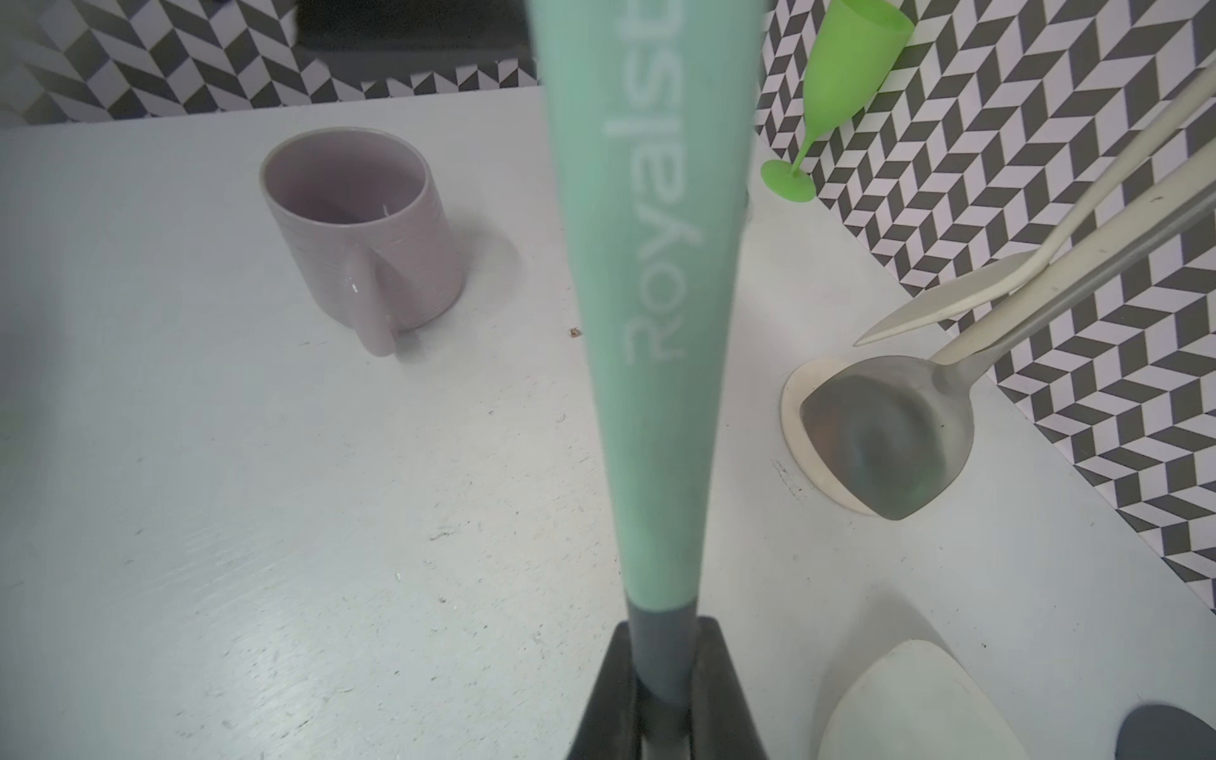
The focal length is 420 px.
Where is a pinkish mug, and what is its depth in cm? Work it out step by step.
Position in the image: (373, 257)
Edge pixels: (298, 266), (439, 197)
Size in pixels = √((439 - 298)² + (266 - 197)²) = 157 px
Physical size ≈ 9.9 cm
Distance from the camera = focal length · physical size / size in pixels = 420 · 9.9 / 157 = 26.5 cm
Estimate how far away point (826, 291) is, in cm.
48.2
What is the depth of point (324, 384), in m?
0.291
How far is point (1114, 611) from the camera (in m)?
0.370
